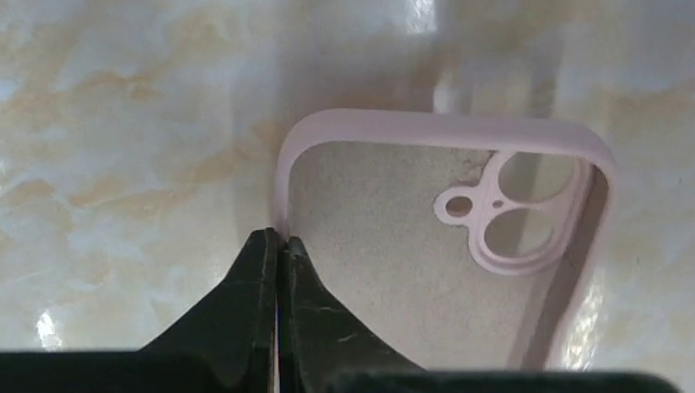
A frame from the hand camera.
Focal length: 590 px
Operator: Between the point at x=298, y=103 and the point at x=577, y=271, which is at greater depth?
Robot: the point at x=577, y=271
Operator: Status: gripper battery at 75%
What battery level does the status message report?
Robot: 75%
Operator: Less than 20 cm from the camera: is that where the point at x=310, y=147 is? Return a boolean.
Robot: true
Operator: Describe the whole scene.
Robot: A pale pink phone case with camera cutouts lies with its inside facing up on a glossy cream, grey and tan marbled surface. Two dark gripper fingers reach in from the bottom and meet at the case's left edge. Bright reflections show in several places on the surface.
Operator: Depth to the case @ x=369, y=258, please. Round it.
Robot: 18 cm
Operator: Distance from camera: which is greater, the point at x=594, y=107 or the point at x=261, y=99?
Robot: the point at x=594, y=107
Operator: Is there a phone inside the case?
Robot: No, the case is empty.
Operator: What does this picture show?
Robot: A black gripper is closed on the edge of a pale pink phone case lying on a shiny, marble-patterned surface.
